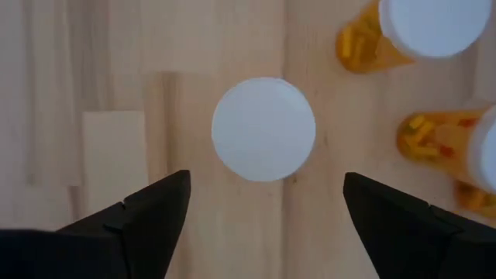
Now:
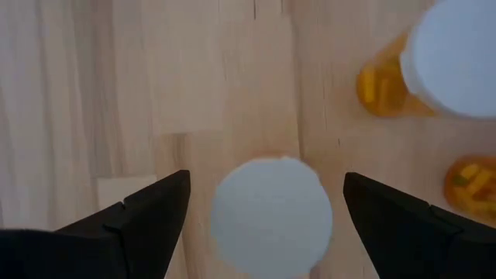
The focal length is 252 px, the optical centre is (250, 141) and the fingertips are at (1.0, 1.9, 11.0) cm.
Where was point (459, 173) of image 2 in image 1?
[409, 124]
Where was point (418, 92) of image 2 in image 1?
[390, 35]
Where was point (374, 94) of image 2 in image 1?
[351, 51]
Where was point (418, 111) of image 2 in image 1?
[386, 58]
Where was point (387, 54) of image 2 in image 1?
[364, 14]
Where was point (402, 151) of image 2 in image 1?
[367, 104]
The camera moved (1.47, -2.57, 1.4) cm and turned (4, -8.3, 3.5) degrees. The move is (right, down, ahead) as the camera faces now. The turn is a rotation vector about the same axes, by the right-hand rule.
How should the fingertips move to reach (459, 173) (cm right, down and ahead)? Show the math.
In image 1: (409, 124)
Lens distortion: small
With the camera's turn undone = (409, 124) rotated by (-4, 8.3, -3.5) degrees = (464, 129)
Parallax in y = 129 - 173 = -44 px
Pixels from centre = 129 - 141 = -12 px
Depth = (focal length · move down - pixels from centre · move ahead) / parallax = (252 · (-2.57) - (-12) · 1.4) / (-44) = (-647.64 - (-16.8)) / (-44) = -630.84 / (-44) = 14.3 cm
Right of the camera ≈ 12.1 cm
Down from the camera ≈ 1.9 cm
From the fingertips = (right, down, depth) - fingertips = (12.1, 1.9, 14.3) - (1.0, 1.9, 11.0) = (11.1, 0.0, 3.3) cm
Between the fingers? no
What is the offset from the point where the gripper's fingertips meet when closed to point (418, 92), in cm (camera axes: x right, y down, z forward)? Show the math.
In image 1: (390, 35)
Lens distortion: small
With the camera's turn undone = (390, 35) rotated by (-4, 8.3, -3.5) degrees = (430, 36)
Parallax in y = 36 - 92 = -56 px
Pixels from centre = 36 - 141 = -105 px
Depth = (focal length · move down - pixels from centre · move ahead) / parallax = (252 · (-2.57) - (-105) · 1.4) / (-56) = (-647.64 - (-147)) / (-56) = -500.64 / (-56) = 8.9 cm
Right of the camera = (x - centre x) · depth / focal length = (418 - 250) · 8.9 / 252 = 5.9 cm
Down from the camera = (y - centre y) · depth / focal length = (92 - 141) · 8.9 / 252 = -1.7 cm
From the fingertips = (right, down, depth) - fingertips = (5.9, -1.7, 8.9) - (1.0, 1.9, 11.0) = (4.9, -3.6, -2.1) cm
Between the fingers? no
